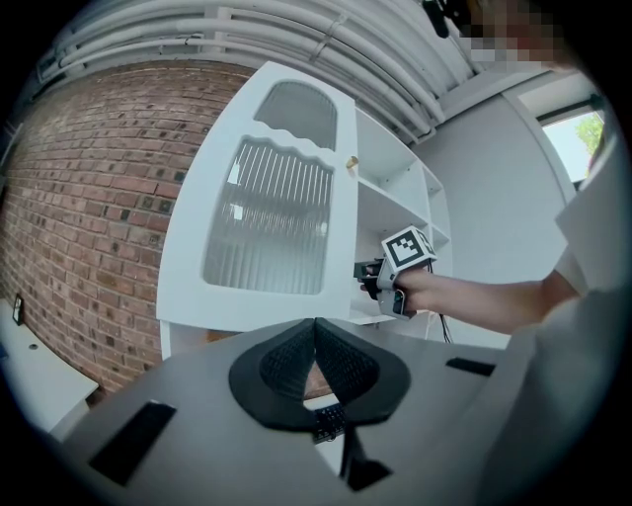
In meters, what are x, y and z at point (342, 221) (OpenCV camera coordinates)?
(0.049, -0.054, 0.270)

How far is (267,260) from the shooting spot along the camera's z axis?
21.6cm

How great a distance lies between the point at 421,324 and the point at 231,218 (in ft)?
2.188

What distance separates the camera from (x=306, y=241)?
0.243 meters

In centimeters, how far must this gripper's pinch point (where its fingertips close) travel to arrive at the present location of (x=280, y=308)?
12.2

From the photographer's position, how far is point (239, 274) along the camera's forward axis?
197 mm

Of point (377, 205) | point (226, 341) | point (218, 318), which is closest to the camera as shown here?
point (226, 341)

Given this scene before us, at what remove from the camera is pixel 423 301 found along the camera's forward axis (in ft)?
0.767

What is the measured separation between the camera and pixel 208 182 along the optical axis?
17.7 centimetres

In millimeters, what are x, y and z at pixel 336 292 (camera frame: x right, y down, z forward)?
(36, 71, 250)

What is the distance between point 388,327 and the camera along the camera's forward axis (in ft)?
1.894

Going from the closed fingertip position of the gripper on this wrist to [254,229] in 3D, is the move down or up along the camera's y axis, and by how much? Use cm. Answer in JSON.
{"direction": "up", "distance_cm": 8.5}

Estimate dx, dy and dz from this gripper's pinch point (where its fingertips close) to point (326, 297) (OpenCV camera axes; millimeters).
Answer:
(10, 25, 132)

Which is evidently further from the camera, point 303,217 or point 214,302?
point 303,217

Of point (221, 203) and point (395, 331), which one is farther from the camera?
point (395, 331)

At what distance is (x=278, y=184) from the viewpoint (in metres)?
0.233

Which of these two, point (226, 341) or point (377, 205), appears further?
point (377, 205)

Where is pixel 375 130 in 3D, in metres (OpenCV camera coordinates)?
(0.231, -0.460, 0.457)

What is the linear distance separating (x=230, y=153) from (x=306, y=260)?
0.699 ft

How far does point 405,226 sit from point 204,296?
66.9 cm

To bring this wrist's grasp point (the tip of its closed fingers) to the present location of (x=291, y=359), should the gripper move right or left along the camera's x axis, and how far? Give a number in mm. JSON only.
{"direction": "left", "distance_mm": 23}

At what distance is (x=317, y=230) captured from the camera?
252mm

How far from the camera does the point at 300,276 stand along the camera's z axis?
0.233 m

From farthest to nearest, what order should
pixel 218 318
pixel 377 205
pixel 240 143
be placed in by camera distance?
pixel 377 205
pixel 240 143
pixel 218 318

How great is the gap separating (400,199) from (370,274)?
52.3 centimetres

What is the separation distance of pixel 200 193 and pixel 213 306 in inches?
6.25

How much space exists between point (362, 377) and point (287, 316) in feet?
0.553
